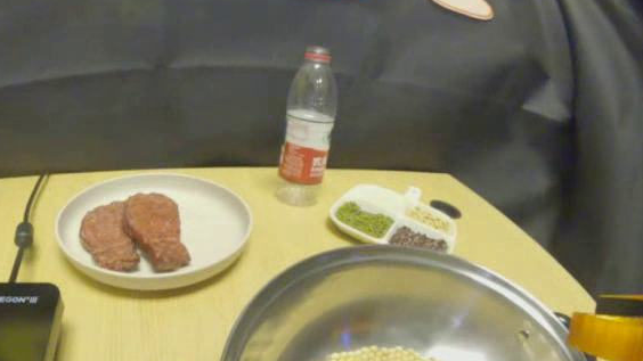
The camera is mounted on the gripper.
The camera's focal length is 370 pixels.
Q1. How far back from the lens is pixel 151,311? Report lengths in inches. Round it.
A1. 10 inches or so.

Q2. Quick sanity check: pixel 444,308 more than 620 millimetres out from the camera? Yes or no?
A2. No

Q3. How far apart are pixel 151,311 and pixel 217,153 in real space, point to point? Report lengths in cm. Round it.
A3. Somewhere around 33 centimetres.

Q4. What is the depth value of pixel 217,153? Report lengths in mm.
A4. 545 millimetres.

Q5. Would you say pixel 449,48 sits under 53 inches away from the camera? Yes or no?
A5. Yes

